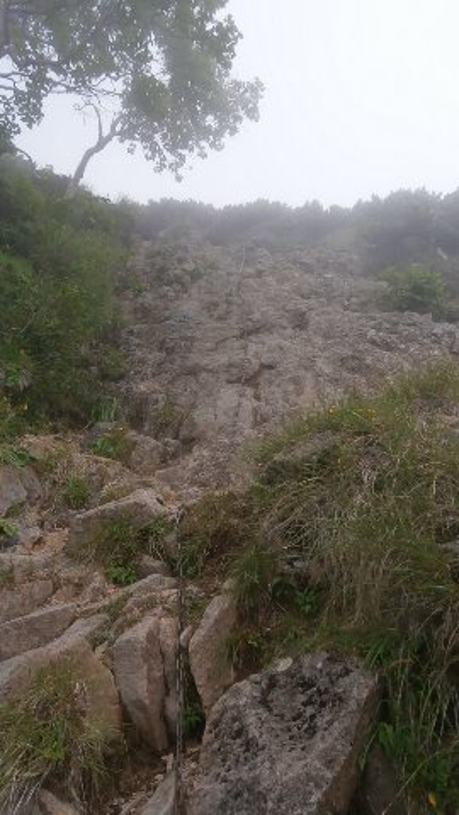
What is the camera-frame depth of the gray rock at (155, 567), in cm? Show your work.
Edges: (138, 568), (168, 568)
Actual size across the line of sight ≈ 20.1 cm
Apparent size = 168 - 138 = 30 px
Focal length ≈ 680 px
Depth = focal length · actual size / apparent size = 680 · 20.1 / 30 = 455.6 cm
